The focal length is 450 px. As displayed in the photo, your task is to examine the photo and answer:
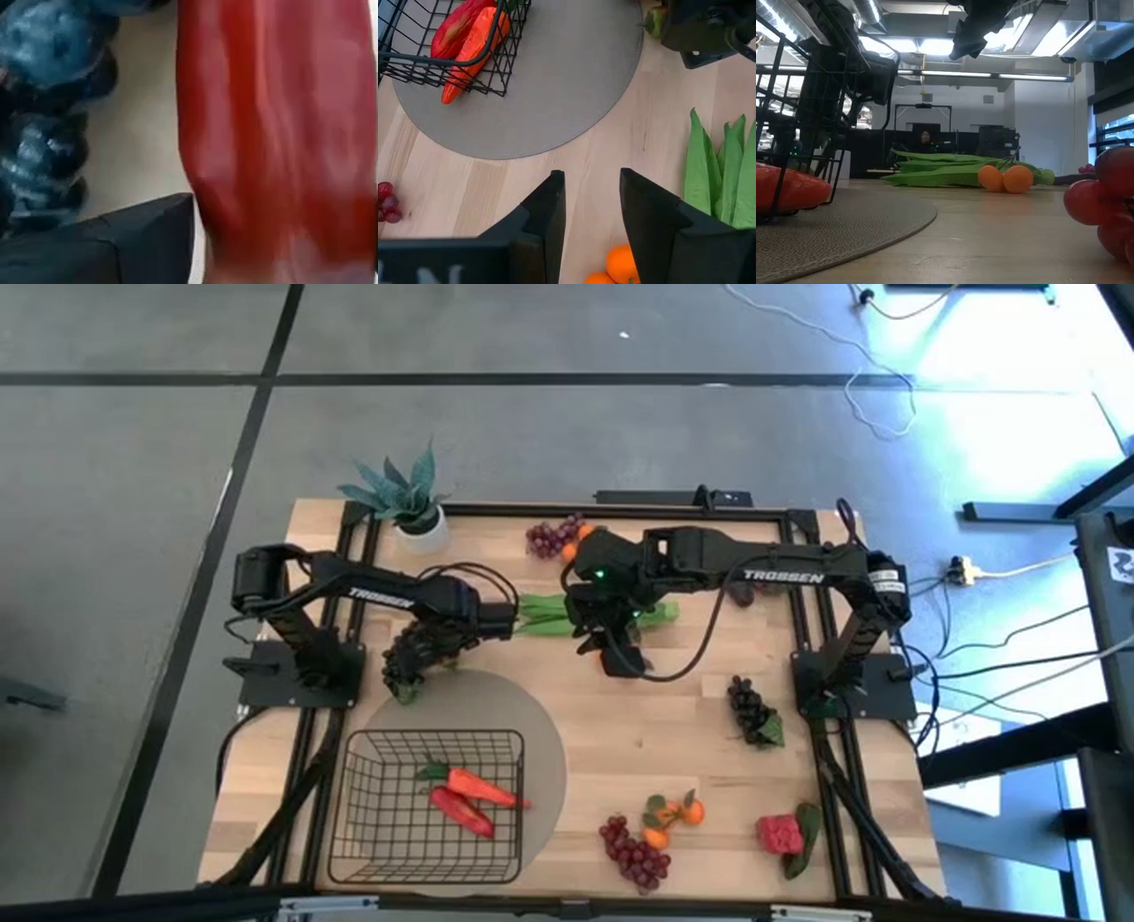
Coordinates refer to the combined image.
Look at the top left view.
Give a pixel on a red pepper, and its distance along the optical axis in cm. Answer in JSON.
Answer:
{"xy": [278, 119], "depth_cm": 8.7}

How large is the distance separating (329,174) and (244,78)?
0.085 ft

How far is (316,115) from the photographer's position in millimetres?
88

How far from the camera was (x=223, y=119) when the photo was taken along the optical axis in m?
0.094

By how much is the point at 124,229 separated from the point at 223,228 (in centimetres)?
3.4

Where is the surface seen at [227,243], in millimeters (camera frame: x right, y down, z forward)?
(9, 22, 98)

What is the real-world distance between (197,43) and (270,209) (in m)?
0.038

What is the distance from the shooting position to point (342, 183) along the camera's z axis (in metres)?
0.089

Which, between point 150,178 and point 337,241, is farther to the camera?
point 150,178

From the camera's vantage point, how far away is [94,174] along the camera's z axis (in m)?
0.154

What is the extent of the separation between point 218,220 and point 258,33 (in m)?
0.041

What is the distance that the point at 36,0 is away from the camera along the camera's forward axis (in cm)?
9.6

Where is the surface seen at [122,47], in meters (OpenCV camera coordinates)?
(-0.021, -0.030, 0.144)

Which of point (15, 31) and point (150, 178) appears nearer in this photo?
point (15, 31)

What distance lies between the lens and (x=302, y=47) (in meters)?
0.087

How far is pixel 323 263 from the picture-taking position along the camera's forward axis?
9.1 centimetres

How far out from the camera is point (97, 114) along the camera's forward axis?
151mm

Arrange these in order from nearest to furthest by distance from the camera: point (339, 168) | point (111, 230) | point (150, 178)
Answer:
point (111, 230) → point (339, 168) → point (150, 178)
